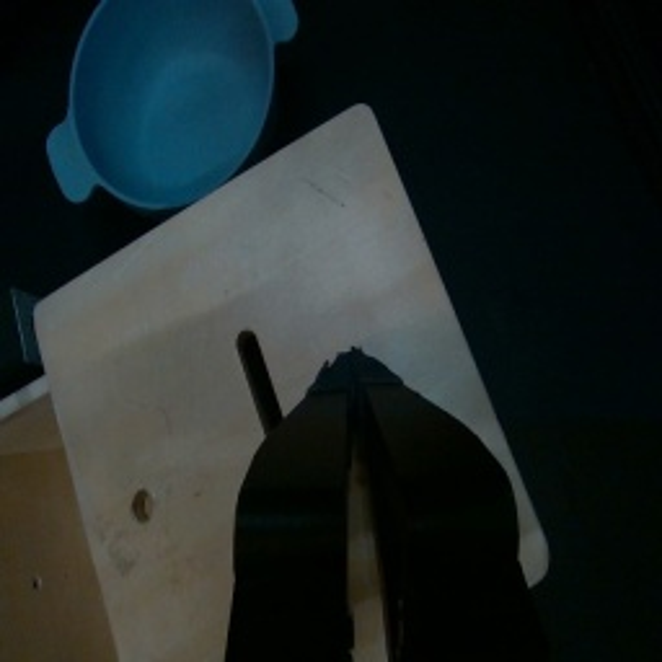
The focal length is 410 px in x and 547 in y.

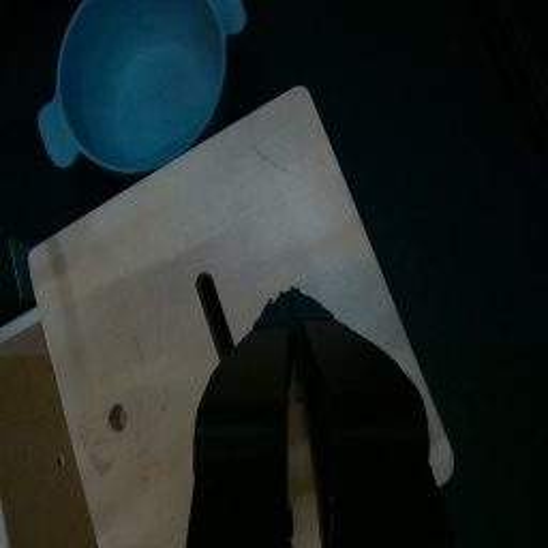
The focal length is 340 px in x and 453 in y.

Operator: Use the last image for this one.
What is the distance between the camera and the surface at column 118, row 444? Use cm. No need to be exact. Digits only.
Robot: 14
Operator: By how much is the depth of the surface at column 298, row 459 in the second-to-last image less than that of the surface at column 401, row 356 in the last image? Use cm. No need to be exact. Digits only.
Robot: 6
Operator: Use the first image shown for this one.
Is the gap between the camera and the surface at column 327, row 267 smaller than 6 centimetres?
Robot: No
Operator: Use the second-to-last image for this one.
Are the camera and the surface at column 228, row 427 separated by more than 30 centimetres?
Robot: No
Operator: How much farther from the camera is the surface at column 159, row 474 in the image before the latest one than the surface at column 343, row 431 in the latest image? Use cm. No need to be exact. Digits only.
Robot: 7
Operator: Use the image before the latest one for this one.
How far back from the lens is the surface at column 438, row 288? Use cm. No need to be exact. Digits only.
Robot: 15
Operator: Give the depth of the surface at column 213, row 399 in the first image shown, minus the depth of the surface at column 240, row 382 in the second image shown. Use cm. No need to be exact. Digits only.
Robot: 6
